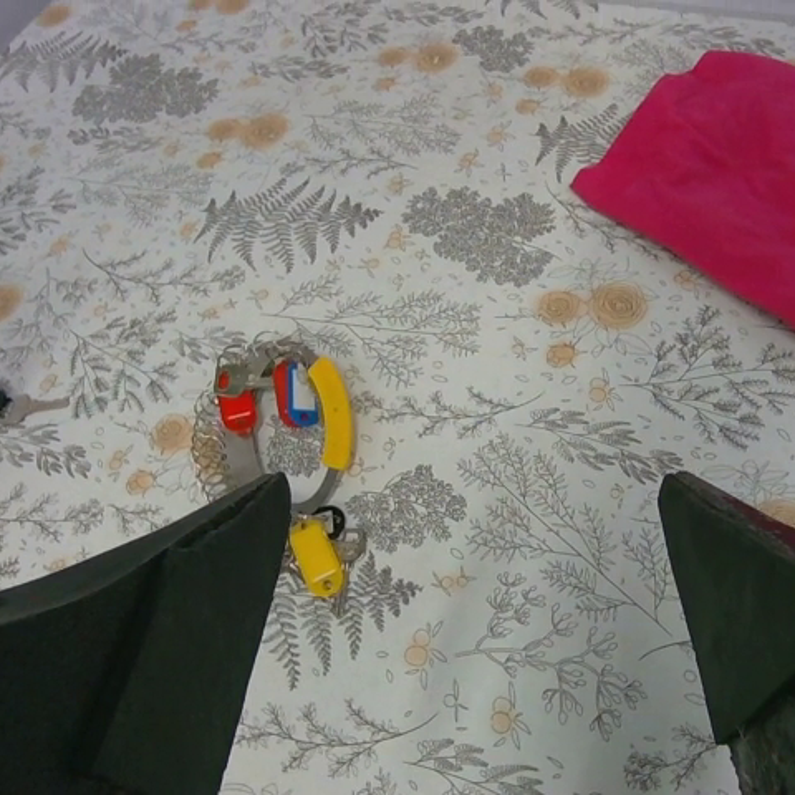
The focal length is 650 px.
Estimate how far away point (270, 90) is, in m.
0.61
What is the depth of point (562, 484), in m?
0.40
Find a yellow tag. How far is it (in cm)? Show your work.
Location: (317, 558)
Opposite edges: (301, 520), (332, 595)
Apparent size = √((332 − 301)² + (595 − 520)²) = 81 px
True size ≈ 5.0 cm
Distance from the camera = focal length × true size / apparent size = 650 × 5.0 / 81 = 40.1 cm
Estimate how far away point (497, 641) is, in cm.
36.0
